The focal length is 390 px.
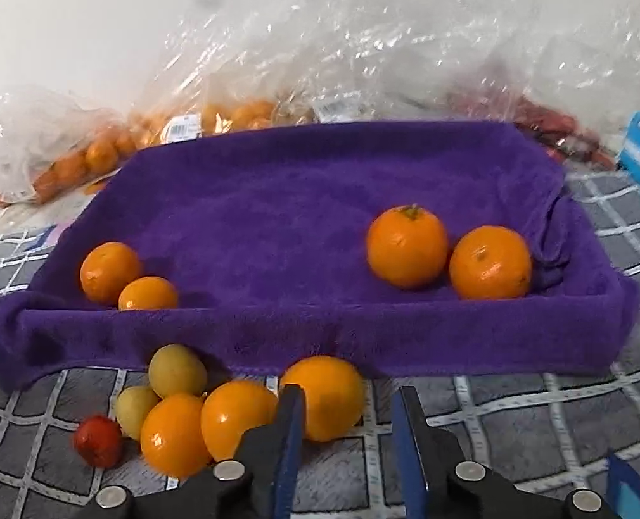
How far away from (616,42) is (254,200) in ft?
1.362

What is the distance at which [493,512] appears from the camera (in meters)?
0.056

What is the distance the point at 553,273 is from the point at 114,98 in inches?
21.11

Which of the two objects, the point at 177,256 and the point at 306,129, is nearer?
the point at 177,256

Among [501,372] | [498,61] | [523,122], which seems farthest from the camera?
[523,122]

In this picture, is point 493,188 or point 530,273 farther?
point 493,188

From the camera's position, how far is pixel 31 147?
316 mm

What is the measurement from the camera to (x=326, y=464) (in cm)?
13.7

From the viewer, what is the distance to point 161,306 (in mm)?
181

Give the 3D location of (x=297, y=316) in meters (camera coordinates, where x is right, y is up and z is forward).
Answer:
(-0.009, -0.022, 0.153)

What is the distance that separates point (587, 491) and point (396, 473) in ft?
0.282

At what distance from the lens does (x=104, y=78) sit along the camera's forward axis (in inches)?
16.94

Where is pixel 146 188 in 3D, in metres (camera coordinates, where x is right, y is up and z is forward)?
(-0.145, 0.062, 0.301)

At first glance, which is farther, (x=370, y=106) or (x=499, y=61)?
(x=370, y=106)

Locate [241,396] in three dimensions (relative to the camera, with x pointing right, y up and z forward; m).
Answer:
(-0.027, -0.046, 0.124)

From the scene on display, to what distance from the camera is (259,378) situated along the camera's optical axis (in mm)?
170

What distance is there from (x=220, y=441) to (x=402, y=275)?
11.5 cm

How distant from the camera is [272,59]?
36.1 centimetres

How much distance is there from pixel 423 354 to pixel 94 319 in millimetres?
155

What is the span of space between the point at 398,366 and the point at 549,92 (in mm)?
364

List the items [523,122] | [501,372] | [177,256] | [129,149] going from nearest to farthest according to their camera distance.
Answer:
[501,372], [177,256], [523,122], [129,149]

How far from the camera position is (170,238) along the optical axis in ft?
0.869

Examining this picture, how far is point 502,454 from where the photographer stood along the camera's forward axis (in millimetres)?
127
